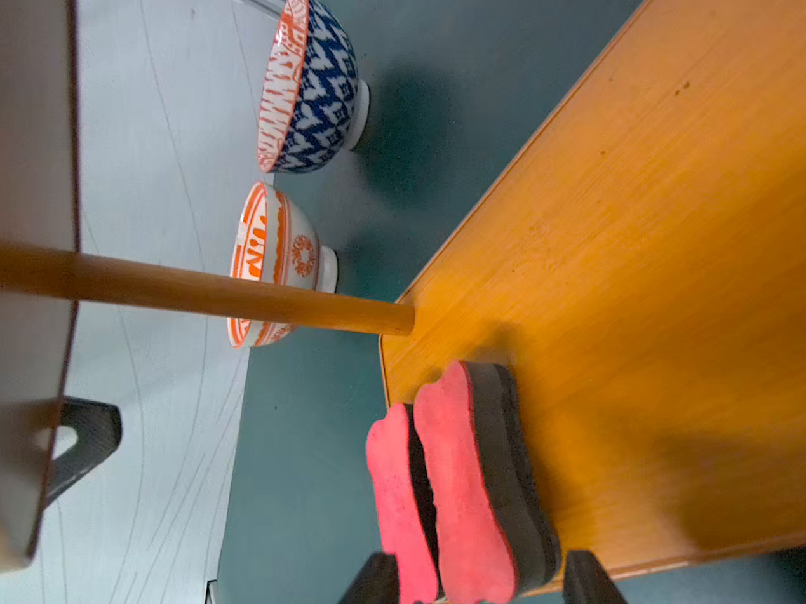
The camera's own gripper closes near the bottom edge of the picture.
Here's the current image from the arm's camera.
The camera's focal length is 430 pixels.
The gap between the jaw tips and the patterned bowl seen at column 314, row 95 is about 280 mm.
